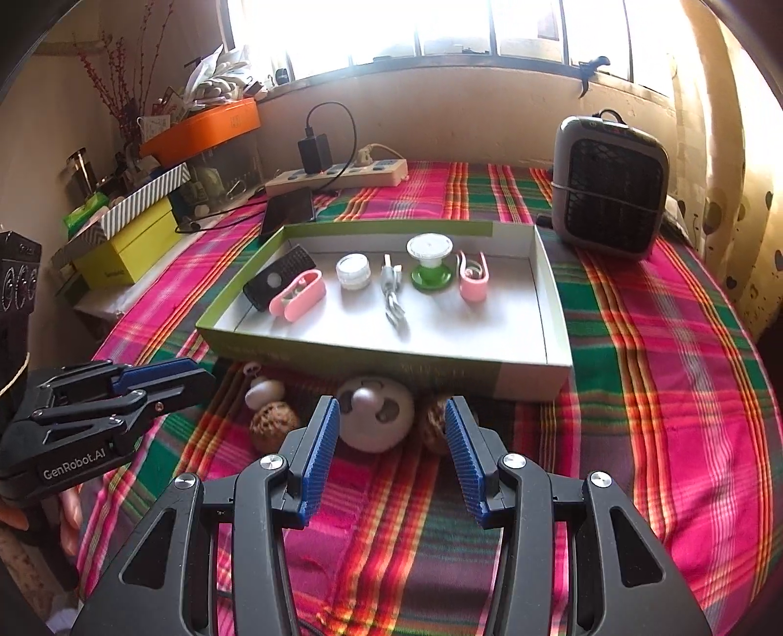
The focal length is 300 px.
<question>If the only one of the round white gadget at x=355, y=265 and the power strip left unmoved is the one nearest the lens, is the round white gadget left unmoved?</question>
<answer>yes</answer>
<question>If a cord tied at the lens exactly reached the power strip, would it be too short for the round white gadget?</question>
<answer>no</answer>
